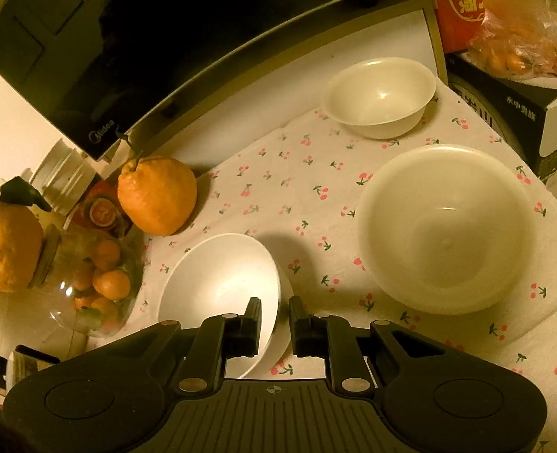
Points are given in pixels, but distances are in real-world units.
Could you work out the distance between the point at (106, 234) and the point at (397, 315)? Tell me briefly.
Roughly 12.6 inches in a straight line.
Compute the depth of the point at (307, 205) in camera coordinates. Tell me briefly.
It's 9.5 inches away.
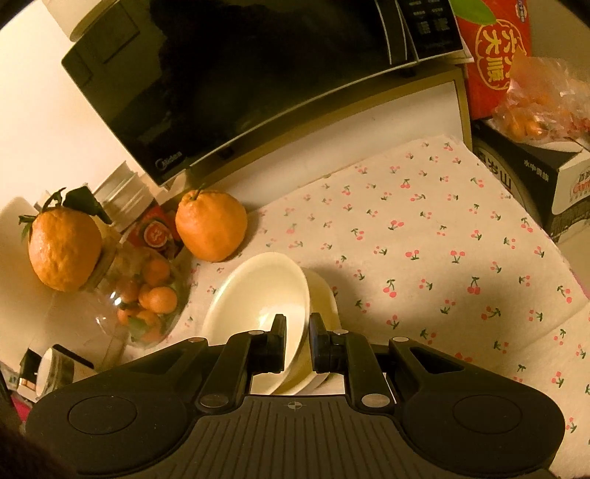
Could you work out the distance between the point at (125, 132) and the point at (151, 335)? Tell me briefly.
Roughly 9.8 inches in a straight line.
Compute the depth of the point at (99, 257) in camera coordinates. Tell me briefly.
It's 10.0 inches away.
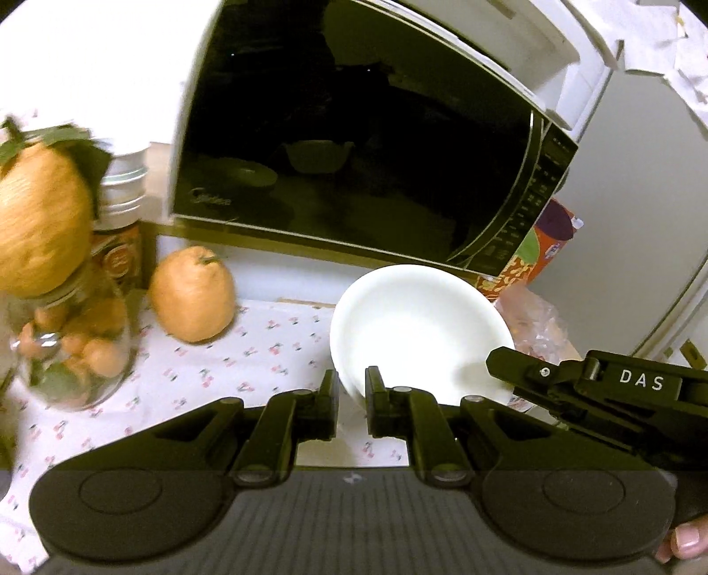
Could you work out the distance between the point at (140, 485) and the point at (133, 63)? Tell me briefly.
Roughly 21.0 inches in a straight line.
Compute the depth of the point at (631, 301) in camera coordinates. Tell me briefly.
It's 20.7 inches away.
